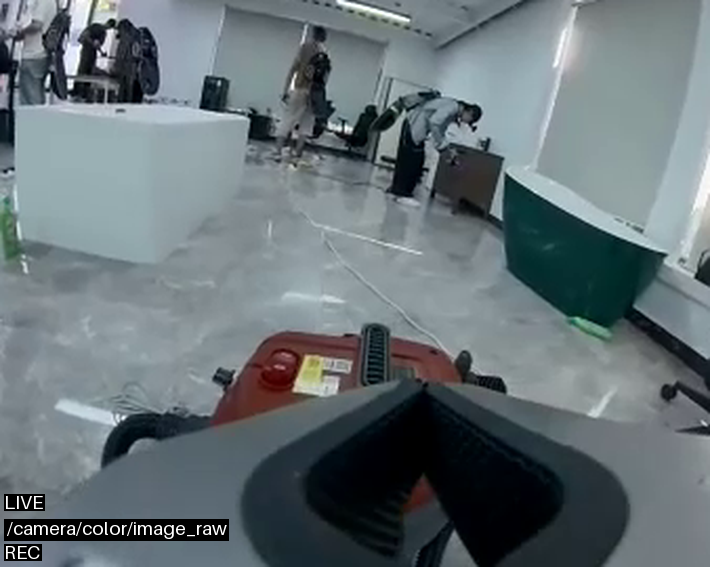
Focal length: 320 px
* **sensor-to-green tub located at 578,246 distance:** 4.4ft
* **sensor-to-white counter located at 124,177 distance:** 3.5ft
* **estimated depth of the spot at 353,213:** 8.2ft
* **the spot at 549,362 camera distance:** 3.7ft
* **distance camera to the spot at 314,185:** 10.4ft
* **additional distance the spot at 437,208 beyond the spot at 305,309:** 7.1ft
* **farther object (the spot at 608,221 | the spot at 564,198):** The spot at 564,198
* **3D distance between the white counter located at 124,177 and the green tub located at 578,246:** 6.7ft
